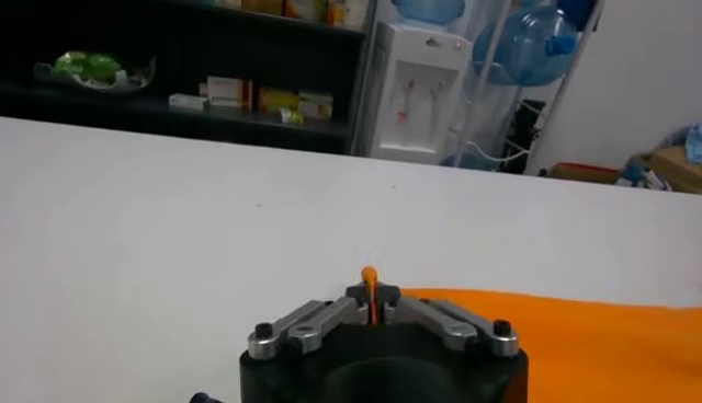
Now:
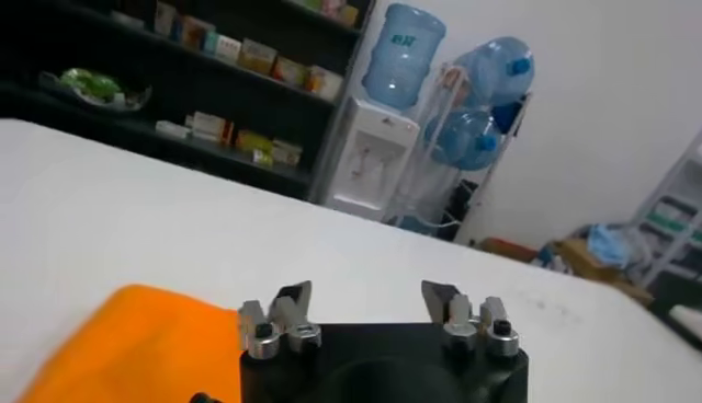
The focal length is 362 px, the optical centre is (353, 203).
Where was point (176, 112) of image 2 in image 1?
[188, 82]
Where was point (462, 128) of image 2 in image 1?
[524, 34]
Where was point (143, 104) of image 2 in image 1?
[150, 79]
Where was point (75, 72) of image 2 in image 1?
[68, 56]
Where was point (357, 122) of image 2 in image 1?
[394, 50]
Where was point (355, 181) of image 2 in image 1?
[402, 123]
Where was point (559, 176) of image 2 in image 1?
[645, 75]
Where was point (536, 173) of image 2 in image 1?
[615, 76]
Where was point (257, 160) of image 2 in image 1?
[285, 120]
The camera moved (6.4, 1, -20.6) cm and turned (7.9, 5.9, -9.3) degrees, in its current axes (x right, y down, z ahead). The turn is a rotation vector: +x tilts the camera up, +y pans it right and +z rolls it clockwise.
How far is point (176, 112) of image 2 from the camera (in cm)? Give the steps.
Match in image 1: (188, 82)
Lens distortion: small
Corrected for the turn = (188, 82) rotated by (-7.9, -5.9, 9.3) degrees = (167, 103)
Disparity in x = 167 - 176 = -9 px, too small to triangulate
Depth: about 173.7 cm
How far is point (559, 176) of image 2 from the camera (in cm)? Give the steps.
Match in image 1: (645, 75)
Lens distortion: small
Corrected for the turn = (645, 75) rotated by (-7.9, -5.9, 9.3) degrees = (592, 176)
Disparity in x = 592 - 559 = 33 px
Pixels from centre = 592 - 353 = 239 px
Depth = (focal length * move right - pixels from centre * move ahead) / disparity = (362 * 6.4 - 239 * (-20.6)) / 33 = (2316.8 - (-4923.4)) / 33 = 7240.2 / 33 = 219.4 cm
